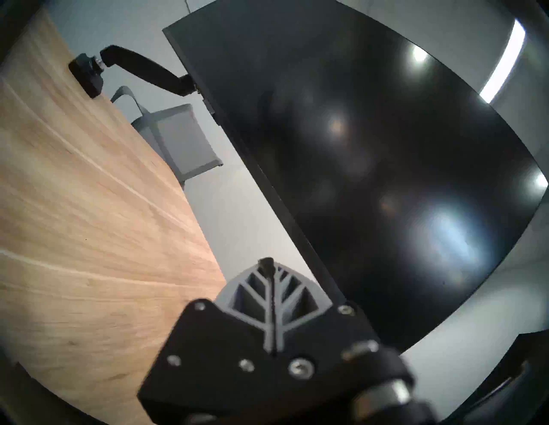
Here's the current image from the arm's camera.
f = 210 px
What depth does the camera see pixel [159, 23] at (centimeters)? 120.7
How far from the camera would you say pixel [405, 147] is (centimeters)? 23.0
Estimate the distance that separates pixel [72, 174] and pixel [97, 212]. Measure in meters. 0.061
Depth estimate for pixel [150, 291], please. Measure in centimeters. 28.4
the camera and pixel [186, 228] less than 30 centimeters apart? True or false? False
